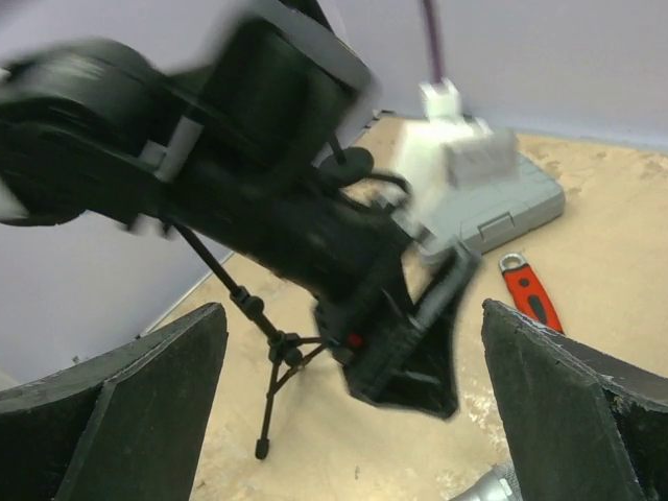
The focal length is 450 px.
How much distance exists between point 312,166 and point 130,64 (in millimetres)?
103

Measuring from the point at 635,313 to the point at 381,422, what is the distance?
0.286 metres

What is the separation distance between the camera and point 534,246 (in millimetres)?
558

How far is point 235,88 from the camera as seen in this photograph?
0.633 ft

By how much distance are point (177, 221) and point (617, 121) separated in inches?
25.76

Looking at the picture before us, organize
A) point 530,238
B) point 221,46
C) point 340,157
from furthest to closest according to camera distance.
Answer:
point 340,157 > point 530,238 > point 221,46

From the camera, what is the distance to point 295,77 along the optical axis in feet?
0.601

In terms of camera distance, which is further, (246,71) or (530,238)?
(530,238)

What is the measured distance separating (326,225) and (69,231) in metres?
0.584

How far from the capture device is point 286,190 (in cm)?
22.9

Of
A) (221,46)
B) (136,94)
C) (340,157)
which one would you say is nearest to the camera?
(221,46)

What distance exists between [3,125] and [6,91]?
0.047ft

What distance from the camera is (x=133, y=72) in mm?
221

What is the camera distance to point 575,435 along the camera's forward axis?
0.084m

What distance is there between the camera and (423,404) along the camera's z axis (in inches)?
10.49

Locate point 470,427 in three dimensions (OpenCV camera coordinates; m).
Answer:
(0.134, 0.174, 0.436)

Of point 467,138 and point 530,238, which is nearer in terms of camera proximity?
point 467,138

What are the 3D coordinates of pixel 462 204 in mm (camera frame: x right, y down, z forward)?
(170, -61, 591)

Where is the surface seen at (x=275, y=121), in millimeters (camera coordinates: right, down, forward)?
(-25, -55, 194)

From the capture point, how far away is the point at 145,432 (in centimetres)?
9.5

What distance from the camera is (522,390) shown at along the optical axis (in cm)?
11.2

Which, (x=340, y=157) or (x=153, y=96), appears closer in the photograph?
(x=153, y=96)
